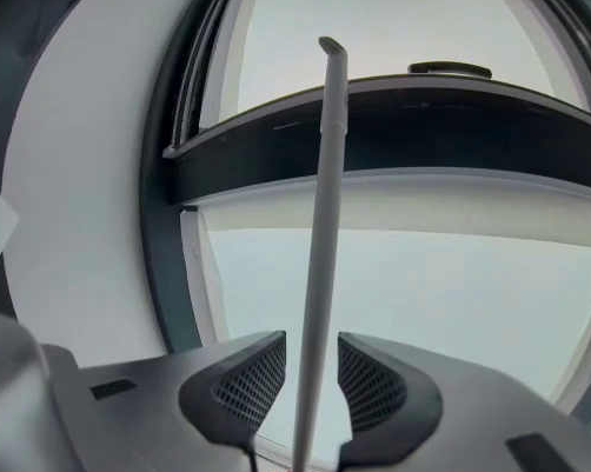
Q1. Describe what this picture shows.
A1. A gripper with two dark, textured fingertips is seen at the bottom, with a long grey rod with a bent tip between them, in front of a dark-framed window with pale panes and a white wall to the left.

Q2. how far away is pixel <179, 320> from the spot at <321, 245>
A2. 34.7 cm

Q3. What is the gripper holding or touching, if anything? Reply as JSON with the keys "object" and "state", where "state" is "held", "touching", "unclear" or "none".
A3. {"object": "long grey rod between the fingertips", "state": "unclear"}

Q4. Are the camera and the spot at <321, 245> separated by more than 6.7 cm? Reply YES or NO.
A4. YES

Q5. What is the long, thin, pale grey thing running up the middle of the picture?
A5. It is a slim grey rod or tube with a bent tip, possibly a stick or wand.

